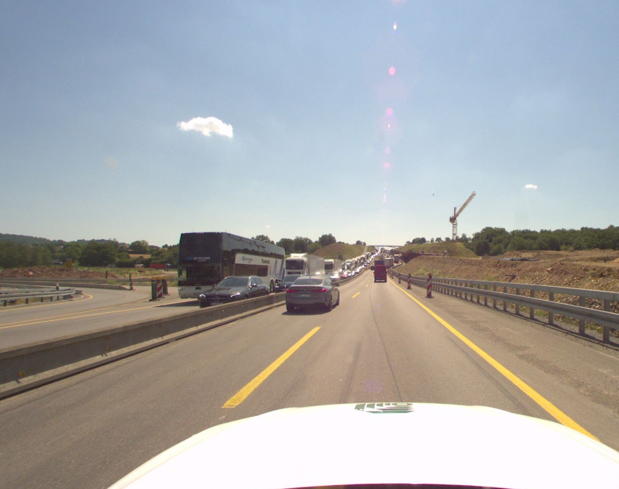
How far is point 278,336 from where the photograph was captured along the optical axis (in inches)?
349

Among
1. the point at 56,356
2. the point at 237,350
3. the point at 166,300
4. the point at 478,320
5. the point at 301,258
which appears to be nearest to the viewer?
the point at 56,356

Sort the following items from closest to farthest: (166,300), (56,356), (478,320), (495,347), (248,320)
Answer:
(56,356) < (495,347) < (478,320) < (248,320) < (166,300)

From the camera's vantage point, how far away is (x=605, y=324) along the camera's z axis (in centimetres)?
639

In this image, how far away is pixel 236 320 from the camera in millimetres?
12182

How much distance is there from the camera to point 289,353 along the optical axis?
6.87m

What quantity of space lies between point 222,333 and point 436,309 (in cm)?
866

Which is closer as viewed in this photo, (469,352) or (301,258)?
(469,352)

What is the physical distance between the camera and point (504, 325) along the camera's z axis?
30.0 feet

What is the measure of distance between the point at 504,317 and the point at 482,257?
141 feet

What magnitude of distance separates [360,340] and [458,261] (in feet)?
193

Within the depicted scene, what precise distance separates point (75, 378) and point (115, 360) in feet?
3.06

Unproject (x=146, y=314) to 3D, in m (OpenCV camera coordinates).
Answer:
(-6.38, 2.83, 15.79)

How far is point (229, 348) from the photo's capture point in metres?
7.70

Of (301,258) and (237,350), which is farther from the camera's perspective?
(301,258)

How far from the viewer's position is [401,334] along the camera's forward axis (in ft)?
27.1

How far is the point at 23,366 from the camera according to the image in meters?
5.47

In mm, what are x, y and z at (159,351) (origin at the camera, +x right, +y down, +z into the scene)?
(-2950, 2165, 7852)

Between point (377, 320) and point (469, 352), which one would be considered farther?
point (377, 320)

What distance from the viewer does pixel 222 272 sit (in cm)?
2104

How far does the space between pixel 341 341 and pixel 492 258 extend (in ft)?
151

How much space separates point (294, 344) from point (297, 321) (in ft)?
13.1

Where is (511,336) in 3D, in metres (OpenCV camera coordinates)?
(4.86, 2.16, 7.67)
